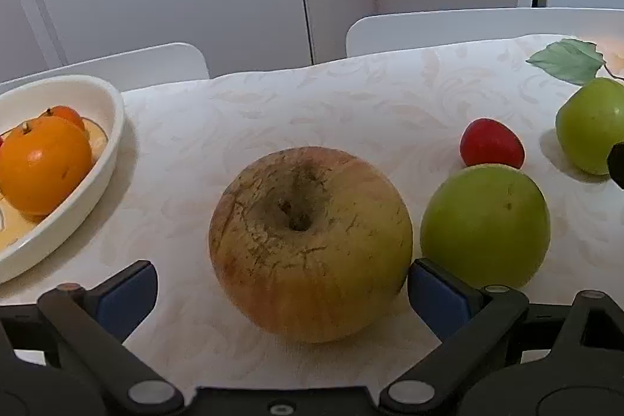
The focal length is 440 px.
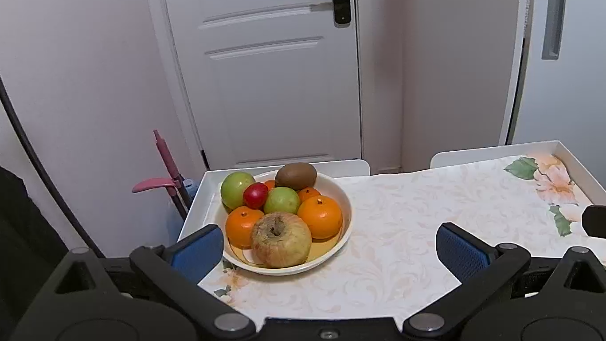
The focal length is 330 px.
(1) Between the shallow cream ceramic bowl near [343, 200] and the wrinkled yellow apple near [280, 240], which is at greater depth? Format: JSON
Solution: {"result": "shallow cream ceramic bowl"}
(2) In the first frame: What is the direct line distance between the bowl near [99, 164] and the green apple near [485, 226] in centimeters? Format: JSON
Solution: {"result_cm": 18.3}
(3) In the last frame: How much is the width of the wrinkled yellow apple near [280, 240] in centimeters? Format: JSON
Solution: {"result_cm": 7.0}
